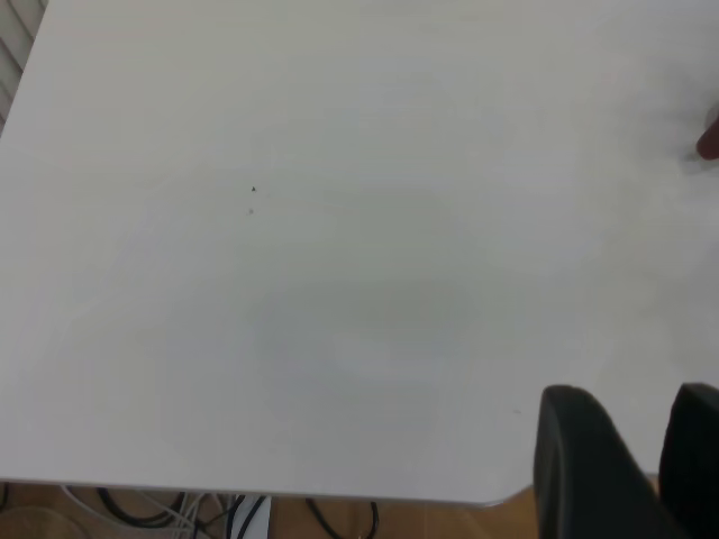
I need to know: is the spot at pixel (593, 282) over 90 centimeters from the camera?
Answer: no
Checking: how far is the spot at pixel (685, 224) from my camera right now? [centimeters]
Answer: 52.8 centimeters
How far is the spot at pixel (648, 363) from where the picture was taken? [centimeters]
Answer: 47.5 centimeters
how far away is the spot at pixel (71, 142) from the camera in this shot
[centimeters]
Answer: 56.7 centimeters
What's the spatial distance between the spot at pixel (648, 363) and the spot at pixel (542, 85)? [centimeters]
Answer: 25.6 centimeters
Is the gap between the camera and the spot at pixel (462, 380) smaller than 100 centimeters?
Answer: yes
